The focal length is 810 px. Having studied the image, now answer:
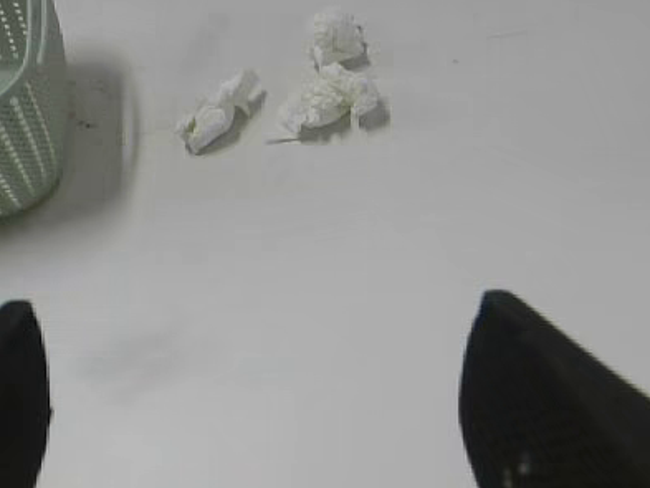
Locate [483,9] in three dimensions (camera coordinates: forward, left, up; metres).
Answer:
(0.487, -0.095, 0.140)

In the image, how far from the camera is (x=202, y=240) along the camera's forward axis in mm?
410

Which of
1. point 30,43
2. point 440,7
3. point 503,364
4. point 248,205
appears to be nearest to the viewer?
point 503,364

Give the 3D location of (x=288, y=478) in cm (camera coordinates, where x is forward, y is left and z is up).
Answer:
(34.0, 1.5, -9.6)

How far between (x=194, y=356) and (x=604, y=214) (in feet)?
0.674

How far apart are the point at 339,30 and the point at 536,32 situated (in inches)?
4.47

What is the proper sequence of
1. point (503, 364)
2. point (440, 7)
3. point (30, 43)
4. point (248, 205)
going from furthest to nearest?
point (440, 7)
point (248, 205)
point (30, 43)
point (503, 364)

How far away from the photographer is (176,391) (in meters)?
0.365

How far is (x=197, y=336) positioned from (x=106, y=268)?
0.213 ft

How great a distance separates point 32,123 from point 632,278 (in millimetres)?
283

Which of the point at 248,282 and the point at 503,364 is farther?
the point at 248,282

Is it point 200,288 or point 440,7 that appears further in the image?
point 440,7

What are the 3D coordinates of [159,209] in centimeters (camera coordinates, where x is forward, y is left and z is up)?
(42.4, 8.8, 1.8)

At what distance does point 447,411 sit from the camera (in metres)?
0.351

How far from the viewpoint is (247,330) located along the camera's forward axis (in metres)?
0.380

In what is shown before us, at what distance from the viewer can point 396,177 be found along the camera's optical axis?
42.3cm

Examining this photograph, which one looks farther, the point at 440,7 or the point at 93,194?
the point at 440,7

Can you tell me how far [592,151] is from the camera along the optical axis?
42.1 centimetres

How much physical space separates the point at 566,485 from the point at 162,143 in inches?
15.23

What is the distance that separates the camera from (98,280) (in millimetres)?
402

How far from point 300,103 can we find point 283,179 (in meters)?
0.046

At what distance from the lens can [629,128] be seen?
0.427 metres

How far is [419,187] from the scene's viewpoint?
417 mm
